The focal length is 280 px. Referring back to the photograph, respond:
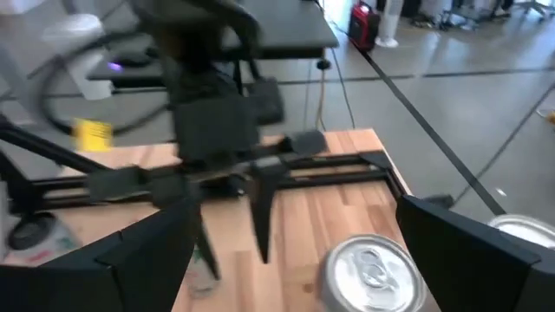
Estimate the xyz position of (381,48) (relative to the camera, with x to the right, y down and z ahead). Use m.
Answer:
(1.265, -1.298, 3.311)

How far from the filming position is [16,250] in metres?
0.32

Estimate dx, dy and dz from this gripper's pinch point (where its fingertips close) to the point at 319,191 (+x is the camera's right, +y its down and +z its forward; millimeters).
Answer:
(82, 53, 475)

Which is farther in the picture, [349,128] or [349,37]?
[349,37]

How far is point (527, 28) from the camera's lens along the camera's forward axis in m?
3.77

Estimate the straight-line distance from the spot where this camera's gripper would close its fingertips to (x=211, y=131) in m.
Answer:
0.09

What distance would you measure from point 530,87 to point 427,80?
0.92 m

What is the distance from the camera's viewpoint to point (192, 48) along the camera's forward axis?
182 millimetres

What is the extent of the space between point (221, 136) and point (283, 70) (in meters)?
2.85

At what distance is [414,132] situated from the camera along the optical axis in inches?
83.46

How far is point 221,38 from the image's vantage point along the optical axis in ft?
0.59

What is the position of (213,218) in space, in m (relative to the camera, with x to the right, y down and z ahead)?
(-0.117, 0.117, 0.536)

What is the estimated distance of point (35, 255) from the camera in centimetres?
33.2

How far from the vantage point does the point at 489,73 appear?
284.1cm

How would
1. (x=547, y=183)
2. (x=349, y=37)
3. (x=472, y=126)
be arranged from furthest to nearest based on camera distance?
1. (x=349, y=37)
2. (x=472, y=126)
3. (x=547, y=183)

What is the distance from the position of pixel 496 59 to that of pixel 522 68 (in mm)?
276

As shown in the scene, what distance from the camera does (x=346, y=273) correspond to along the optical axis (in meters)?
0.16

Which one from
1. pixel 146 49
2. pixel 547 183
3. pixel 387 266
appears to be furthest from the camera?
pixel 547 183

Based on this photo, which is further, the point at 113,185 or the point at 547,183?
the point at 547,183

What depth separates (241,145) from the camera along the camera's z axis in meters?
0.18

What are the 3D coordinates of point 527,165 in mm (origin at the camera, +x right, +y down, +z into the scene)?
(1697, 55, 1856)

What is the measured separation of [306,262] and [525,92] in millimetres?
3158

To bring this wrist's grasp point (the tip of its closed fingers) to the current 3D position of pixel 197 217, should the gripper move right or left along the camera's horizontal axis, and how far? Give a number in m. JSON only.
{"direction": "left", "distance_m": 0.039}

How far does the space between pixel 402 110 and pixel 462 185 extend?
0.84 meters

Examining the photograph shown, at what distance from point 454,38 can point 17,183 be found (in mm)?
4409

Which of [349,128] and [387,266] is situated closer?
[387,266]

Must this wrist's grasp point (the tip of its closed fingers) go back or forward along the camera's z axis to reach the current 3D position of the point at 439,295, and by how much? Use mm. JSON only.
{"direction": "back", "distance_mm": 26}
